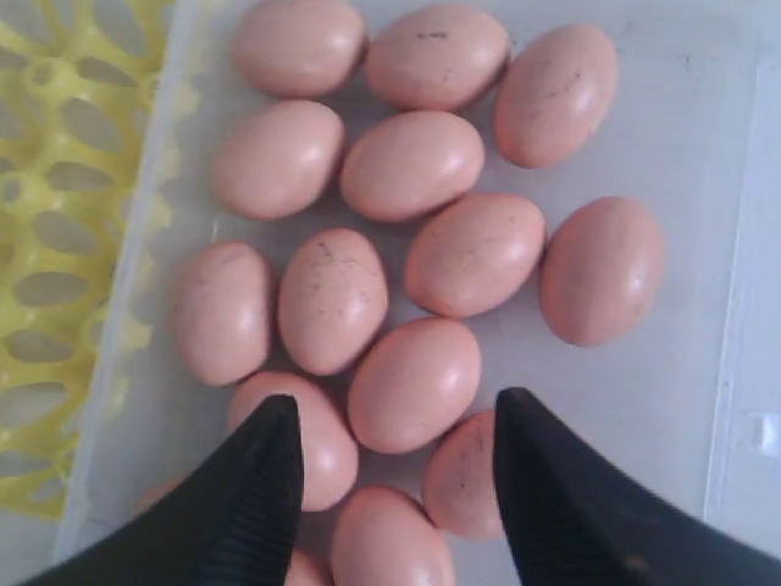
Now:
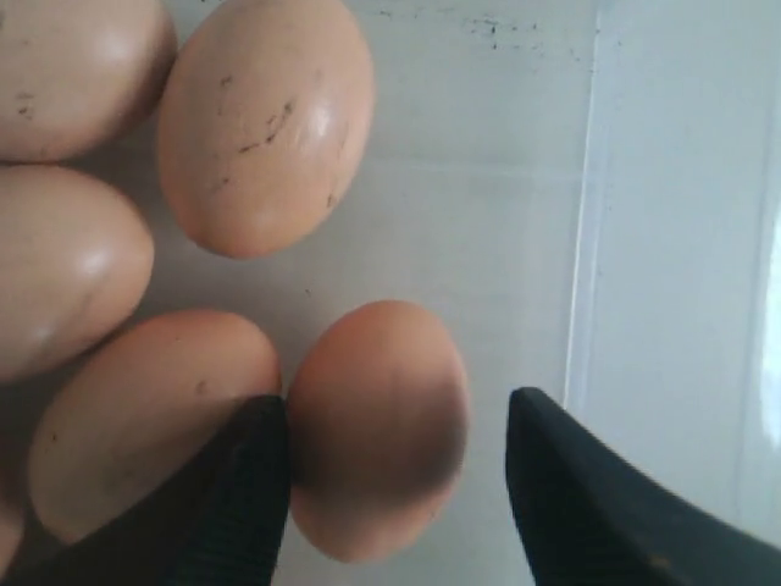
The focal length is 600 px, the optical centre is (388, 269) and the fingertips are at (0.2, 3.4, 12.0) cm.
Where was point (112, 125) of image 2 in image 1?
[475, 93]
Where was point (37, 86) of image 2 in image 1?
[453, 66]
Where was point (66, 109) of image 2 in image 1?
[459, 81]
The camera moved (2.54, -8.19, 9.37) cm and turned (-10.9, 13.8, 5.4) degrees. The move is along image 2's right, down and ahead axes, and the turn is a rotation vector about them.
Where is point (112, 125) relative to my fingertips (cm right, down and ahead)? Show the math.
Match in image 1: (475, 93)
Lens distortion: small
Corrected for the turn = (475, 93) rotated by (10.9, -13.8, -5.4) degrees = (307, -41)
Disparity in x = 307 − 112 = 195 px
Pixels from centre = 307 − 388 = -81 px
Depth = (focal length × move right − pixels from centre × move ahead) / disparity = (600 × 2.54 − (-81) × 9.37) / 195 = (1524 − (-758.97)) / 195 = 2282.97 / 195 = 11.7 cm
Right of the camera = (x − centre x) × depth / focal length = (112 − 388) × 11.7 / 600 = -5.4 cm
Down from the camera = (y − centre y) × depth / focal length = (125 − 269) × 11.7 / 600 = -2.8 cm
Offset = (right, down, depth) − fingertips = (-5.4, -2.8, 11.7) − (0.2, 3.4, 12.0) = (-5.6, -6.2, -0.3) cm
Between the fingers? no
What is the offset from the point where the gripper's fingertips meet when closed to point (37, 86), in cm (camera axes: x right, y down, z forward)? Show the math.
Match in image 1: (453, 66)
Lens distortion: small
Corrected for the turn = (453, 66) rotated by (10.9, -13.8, -5.4) degrees = (280, -73)
Disparity in x = 280 − 37 = 243 px
Pixels from centre = 280 − 388 = -108 px
Depth = (focal length × move right − pixels from centre × move ahead) / disparity = (600 × 2.54 − (-108) × 9.37) / 243 = (1524 − (-1011.96)) / 243 = 2535.96 / 243 = 10.4 cm
Right of the camera = (x − centre x) × depth / focal length = (37 − 388) × 10.4 / 600 = -6.1 cm
Down from the camera = (y − centre y) × depth / focal length = (86 − 269) × 10.4 / 600 = -3.2 cm
Offset = (right, down, depth) − fingertips = (-6.1, -3.2, 10.4) − (0.2, 3.4, 12.0) = (-6.3, -6.6, -1.6) cm
Between the fingers? no
